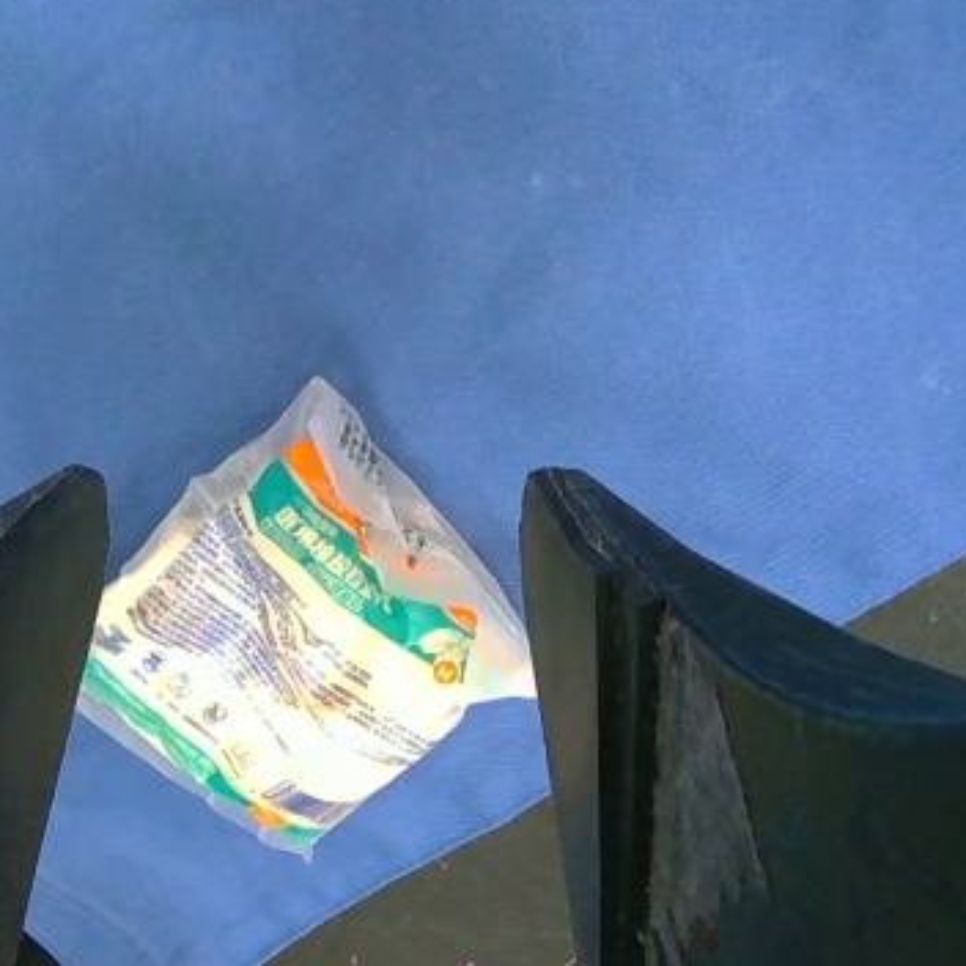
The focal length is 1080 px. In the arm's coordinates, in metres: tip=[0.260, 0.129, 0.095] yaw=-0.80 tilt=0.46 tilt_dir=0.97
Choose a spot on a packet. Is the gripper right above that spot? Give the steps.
Packet: at (303, 629)
Where the gripper would land: (354, 297)
Error right in the picture: about -0.008 m
Error up in the picture: about -0.067 m
Picture right, in the arm's axes = (cos(yaw), sin(yaw)) = (cos(-0.80), sin(-0.80)) = (0.697, -0.717)
Picture up, in the arm's axes = (-sin(yaw), cos(yaw)) = (0.717, 0.697)
Move = error right * picture right + error up * picture up = -0.008 * (0.697, -0.717) + (-0.067) * (0.717, 0.697) = (-0.054, -0.041) m
New position = tip + move = (0.260, 0.129) + (-0.054, -0.041) = (0.206, 0.088) m
Distance to move = sqrt((-0.054)^2 + (-0.041)^2) = 0.068 m
Lined up (within 0.02 m)? 0.068 >= 0.02, so no
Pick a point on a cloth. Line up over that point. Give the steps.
Cloth: at (706, 100)
Where the gripper would land: (354, 297)
Error right in the picture: about 0.063 m
Error up in the picture: about 0.041 m
Picture right, in the arm's axes = (cos(yaw), sin(yaw)) = (cos(-0.80), sin(-0.80)) = (0.697, -0.717)
Picture up, in the arm's axes = (-sin(yaw), cos(yaw)) = (0.717, 0.697)
Move = error right * picture right + error up * picture up = 0.063 * (0.697, -0.717) + 0.041 * (0.717, 0.697) = (0.073, -0.017) m
New position = tip + move = (0.260, 0.129) + (0.073, -0.017) = (0.333, 0.112) m
Distance to move = sqrt(0.073^2 + (-0.017)^2) = 0.075 m
Already lined up (within 0.02 m)? 0.075 >= 0.02, so no
